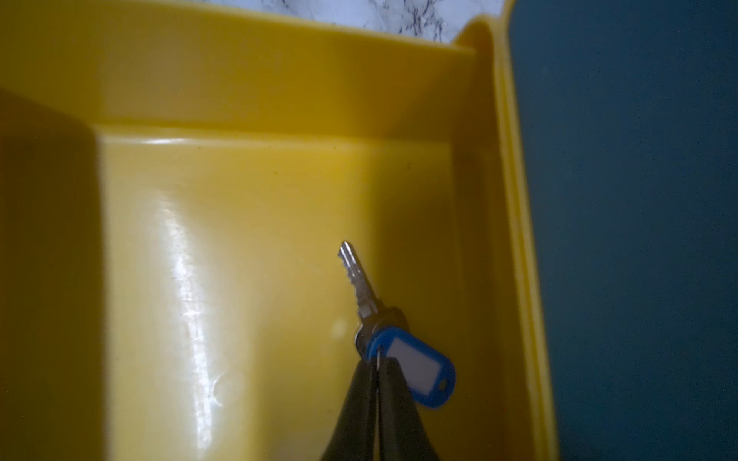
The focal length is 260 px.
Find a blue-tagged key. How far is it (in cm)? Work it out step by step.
Pixel: (383, 335)
Edges: (359, 352), (403, 314)
Size in the image = √((403 - 359)² + (352 - 314)²) = 58 px
Physical size ≈ 2.5 cm
Distance = focal length · physical size / size in the image = 260 · 2.5 / 58 = 11.2 cm
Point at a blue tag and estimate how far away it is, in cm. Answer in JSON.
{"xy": [429, 370], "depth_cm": 11.6}
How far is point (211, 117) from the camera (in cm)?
9.2
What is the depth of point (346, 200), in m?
0.116
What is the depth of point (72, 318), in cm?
8.4
